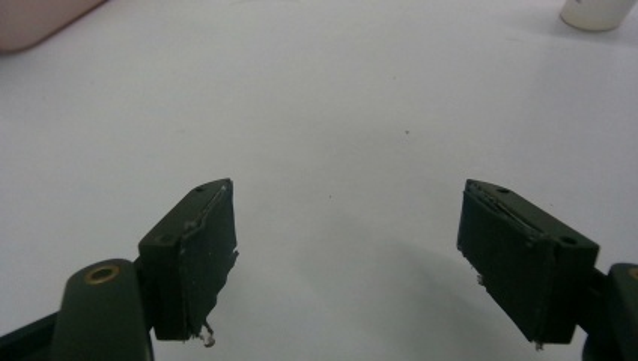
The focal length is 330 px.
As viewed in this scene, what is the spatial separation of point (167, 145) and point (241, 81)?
0.056 m

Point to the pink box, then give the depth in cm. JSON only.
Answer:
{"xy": [38, 18], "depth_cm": 23.4}

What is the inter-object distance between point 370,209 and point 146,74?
16.6cm

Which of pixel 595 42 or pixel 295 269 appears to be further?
pixel 595 42

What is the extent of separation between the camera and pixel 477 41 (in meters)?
0.190

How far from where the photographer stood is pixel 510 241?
72 mm

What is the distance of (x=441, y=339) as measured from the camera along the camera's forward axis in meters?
0.107

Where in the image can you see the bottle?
[595, 12]

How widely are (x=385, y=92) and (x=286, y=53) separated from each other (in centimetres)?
6.9

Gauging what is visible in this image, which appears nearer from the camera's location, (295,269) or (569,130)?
(295,269)

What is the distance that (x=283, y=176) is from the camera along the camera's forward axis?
0.490 feet

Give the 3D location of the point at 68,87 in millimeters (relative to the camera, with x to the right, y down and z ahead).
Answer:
(-158, -58, 205)

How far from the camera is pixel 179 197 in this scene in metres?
0.149

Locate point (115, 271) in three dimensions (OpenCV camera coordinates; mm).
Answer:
(-39, 17, 62)

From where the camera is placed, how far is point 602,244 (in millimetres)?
118

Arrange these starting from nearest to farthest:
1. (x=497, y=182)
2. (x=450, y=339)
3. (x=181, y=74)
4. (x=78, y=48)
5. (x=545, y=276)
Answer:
(x=545, y=276) → (x=450, y=339) → (x=497, y=182) → (x=181, y=74) → (x=78, y=48)

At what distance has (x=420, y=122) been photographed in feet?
0.524

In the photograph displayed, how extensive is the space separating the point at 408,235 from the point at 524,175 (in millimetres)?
58

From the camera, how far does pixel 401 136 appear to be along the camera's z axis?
0.156m
